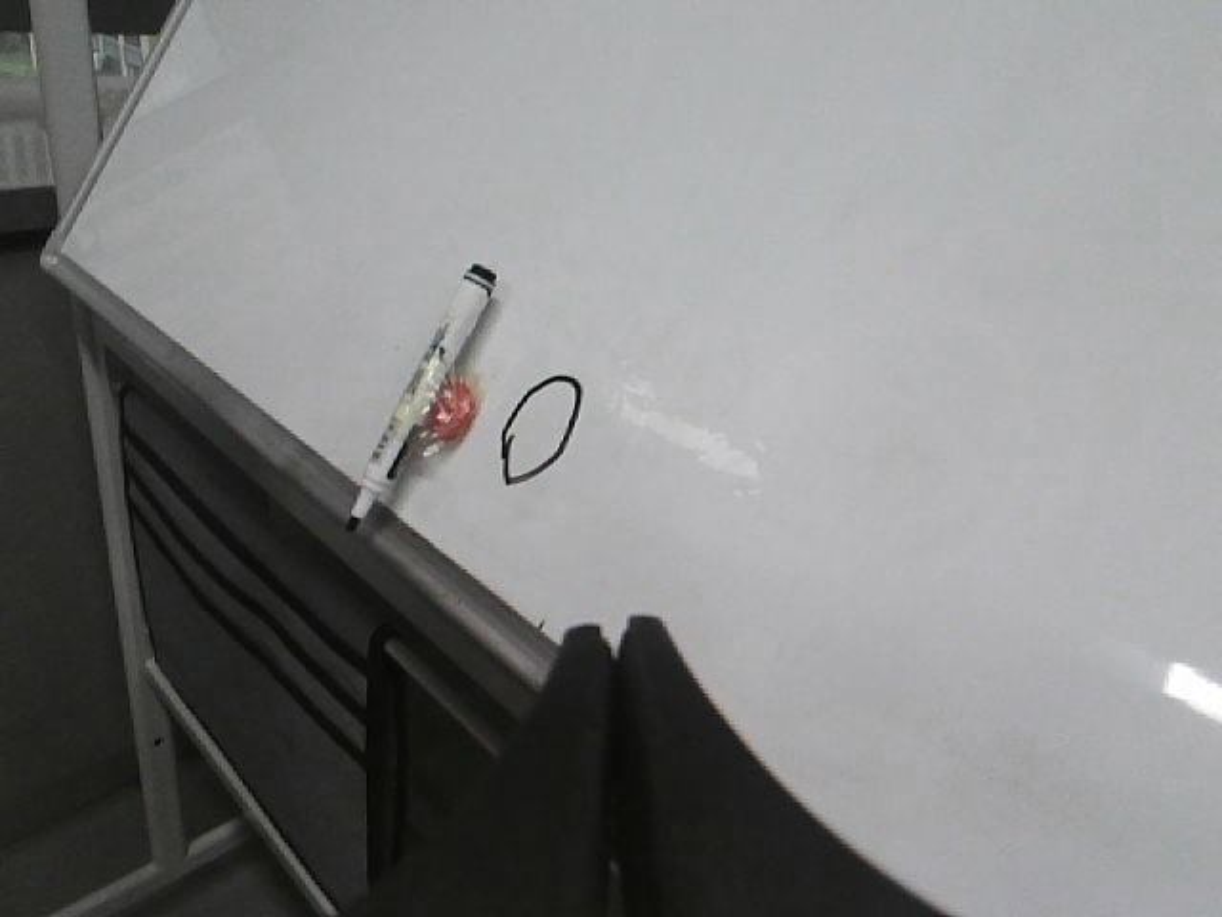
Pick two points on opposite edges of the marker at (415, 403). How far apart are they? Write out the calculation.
Physical size ~ 14.0 cm
Edges: (349, 530), (487, 268)
Size in pixels = sqrt((487 - 349)**2 + (530 - 268)**2) = 296 px
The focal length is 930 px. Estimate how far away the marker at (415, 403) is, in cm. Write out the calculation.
Depth = focal length * physical size / size in pixels = 930 * 14.0 / 296 = 44.0 cm
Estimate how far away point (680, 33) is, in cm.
44.1
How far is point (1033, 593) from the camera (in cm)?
29.4
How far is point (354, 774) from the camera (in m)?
0.64
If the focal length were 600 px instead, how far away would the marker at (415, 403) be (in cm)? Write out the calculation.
Depth = focal length * physical size / size in pixels = 600 * 14.0 / 296 = 28.4 cm
